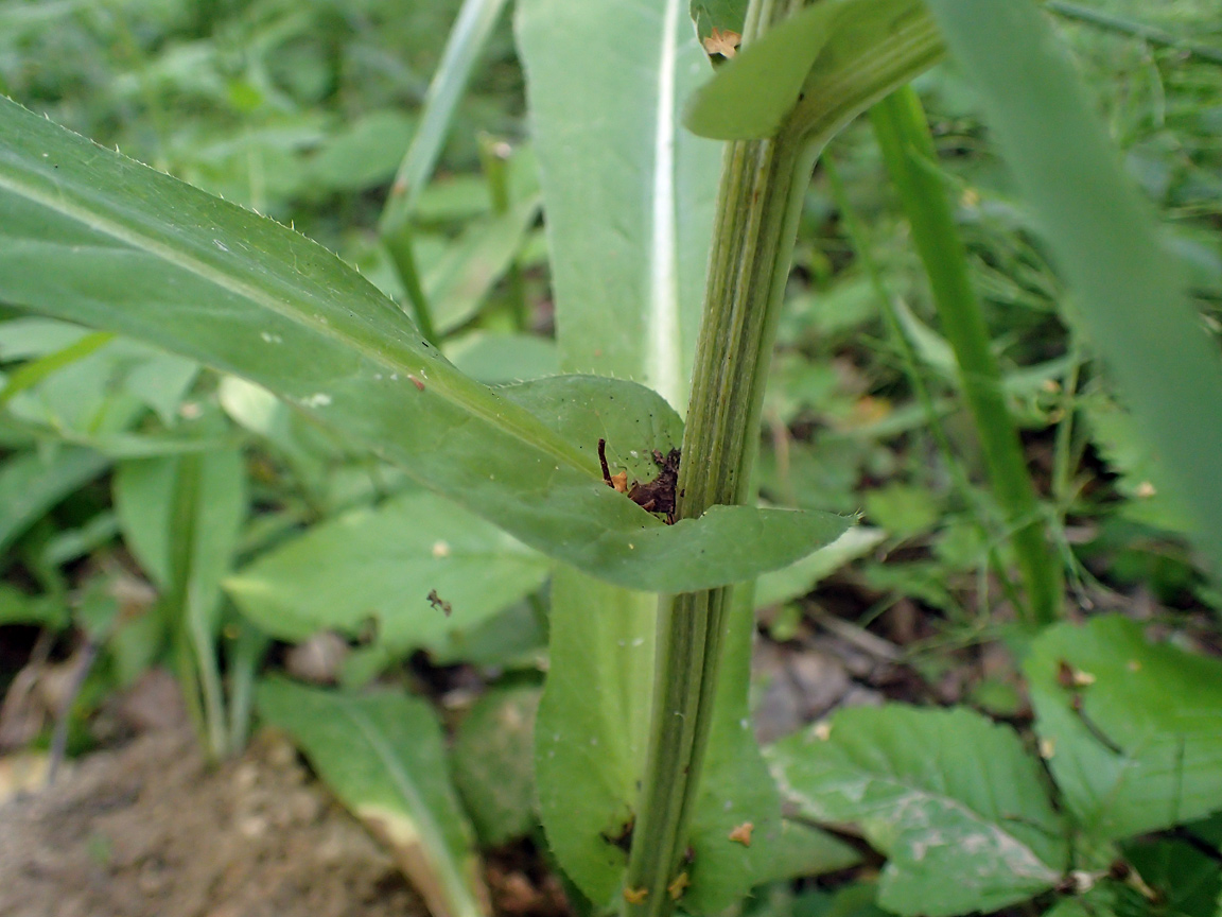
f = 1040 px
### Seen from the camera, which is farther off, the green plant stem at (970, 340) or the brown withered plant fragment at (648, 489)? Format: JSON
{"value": "green plant stem"}

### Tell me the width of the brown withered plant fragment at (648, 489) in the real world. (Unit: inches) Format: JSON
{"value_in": 0.3}

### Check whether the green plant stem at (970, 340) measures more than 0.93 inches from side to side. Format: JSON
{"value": false}

